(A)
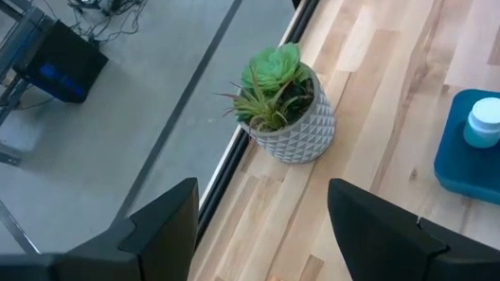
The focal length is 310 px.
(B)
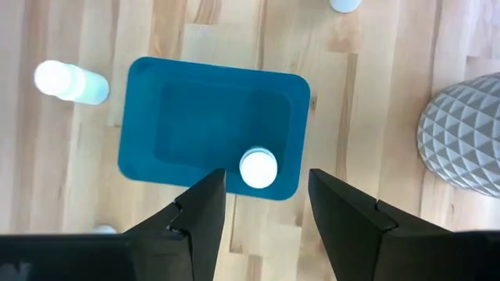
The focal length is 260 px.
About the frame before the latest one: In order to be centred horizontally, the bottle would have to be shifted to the left.
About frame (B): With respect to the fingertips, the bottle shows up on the left side of the frame.
